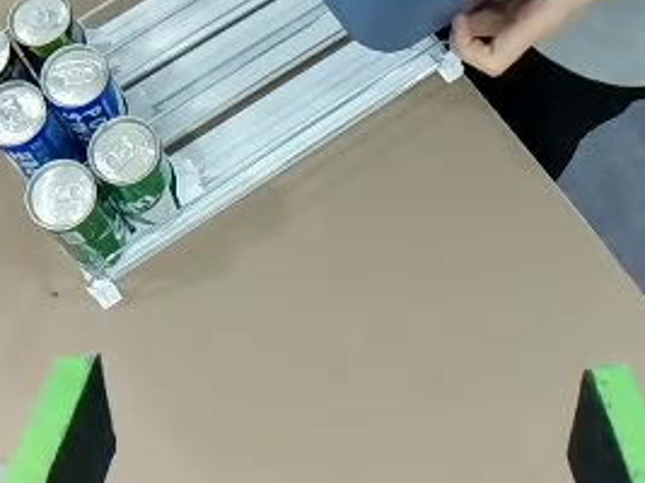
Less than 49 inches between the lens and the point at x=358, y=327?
Yep.
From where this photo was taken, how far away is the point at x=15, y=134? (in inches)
Roughly 23.7 inches.
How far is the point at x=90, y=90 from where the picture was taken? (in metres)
I'd estimate 0.611 metres.
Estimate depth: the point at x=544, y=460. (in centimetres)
Estimated at 68.8 centimetres.
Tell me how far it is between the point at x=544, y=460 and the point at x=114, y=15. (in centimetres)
Around 55.3 centimetres, point to point.
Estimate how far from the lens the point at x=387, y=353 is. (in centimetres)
It's about 70.8 centimetres away.
